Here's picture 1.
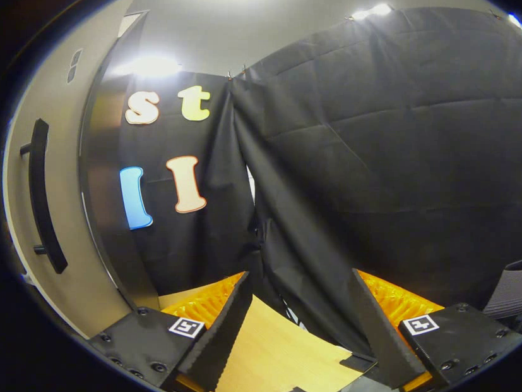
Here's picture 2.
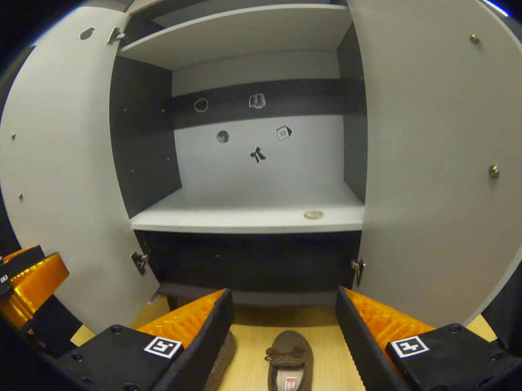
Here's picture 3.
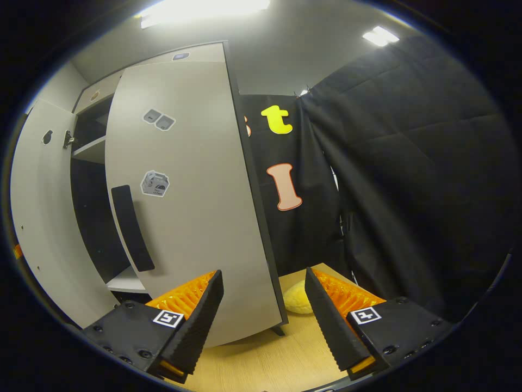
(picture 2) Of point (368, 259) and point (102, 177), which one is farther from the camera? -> The more distant is point (102, 177).
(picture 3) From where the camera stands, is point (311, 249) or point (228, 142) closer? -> Point (228, 142) sits closer.
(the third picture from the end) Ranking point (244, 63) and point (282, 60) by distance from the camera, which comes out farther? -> Point (244, 63) is more distant.
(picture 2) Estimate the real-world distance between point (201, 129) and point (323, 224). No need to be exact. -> Approximately 47 cm.
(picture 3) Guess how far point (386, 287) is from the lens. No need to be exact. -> It's 63 cm away.
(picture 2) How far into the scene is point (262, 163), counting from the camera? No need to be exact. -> It's roughly 60 cm from the lens.
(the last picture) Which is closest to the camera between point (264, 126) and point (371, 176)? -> point (371, 176)
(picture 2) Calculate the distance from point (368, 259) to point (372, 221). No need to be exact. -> I get 7 cm.
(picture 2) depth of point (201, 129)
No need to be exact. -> 59 cm or so.
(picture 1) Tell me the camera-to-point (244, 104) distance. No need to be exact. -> That's 104 cm.
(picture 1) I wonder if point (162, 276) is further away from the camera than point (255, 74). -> Nope.
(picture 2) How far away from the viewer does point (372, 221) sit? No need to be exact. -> Depth: 26 cm.
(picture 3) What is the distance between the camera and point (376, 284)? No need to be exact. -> Depth: 69 cm.
